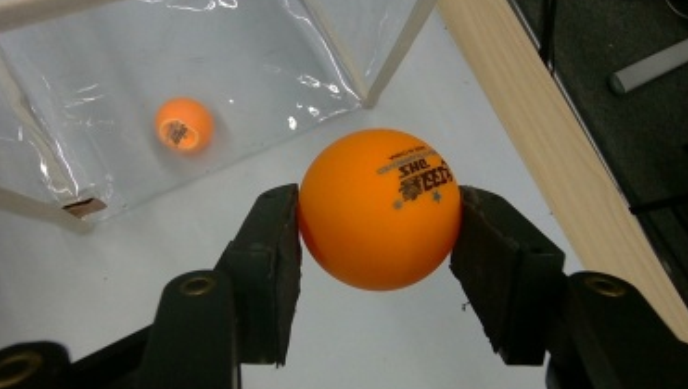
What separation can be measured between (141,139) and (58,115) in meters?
0.062

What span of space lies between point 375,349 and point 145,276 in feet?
0.590

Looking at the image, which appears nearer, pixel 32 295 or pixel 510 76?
pixel 32 295

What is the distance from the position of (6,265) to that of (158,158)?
123 millimetres

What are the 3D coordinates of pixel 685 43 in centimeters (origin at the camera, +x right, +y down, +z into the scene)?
(105.8, -46.9, 124.1)

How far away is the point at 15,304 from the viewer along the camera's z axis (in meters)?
0.272

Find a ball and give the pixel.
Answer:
(379, 210)

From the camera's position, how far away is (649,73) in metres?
1.198

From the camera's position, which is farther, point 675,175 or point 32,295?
point 675,175

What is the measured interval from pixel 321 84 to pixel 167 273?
0.636ft

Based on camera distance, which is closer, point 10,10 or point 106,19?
point 10,10

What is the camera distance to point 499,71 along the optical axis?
15.97 inches

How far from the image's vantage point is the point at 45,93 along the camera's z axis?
0.300m

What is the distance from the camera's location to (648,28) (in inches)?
50.32

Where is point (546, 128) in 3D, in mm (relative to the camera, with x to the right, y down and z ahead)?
(203, -66, 404)

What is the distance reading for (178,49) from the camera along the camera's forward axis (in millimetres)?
326

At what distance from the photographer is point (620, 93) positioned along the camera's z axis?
1.181 metres

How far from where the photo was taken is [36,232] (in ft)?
0.927
